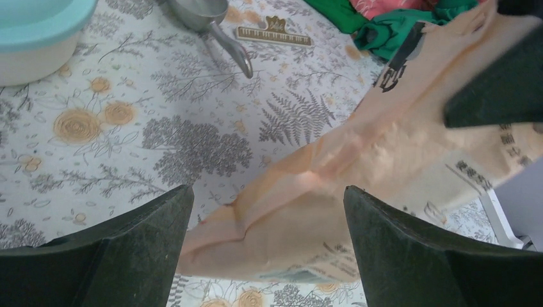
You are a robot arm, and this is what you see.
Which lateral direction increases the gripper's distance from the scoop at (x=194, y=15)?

right

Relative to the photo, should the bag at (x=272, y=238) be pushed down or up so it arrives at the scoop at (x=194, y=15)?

up

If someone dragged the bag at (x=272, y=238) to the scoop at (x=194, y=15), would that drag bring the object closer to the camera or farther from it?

farther

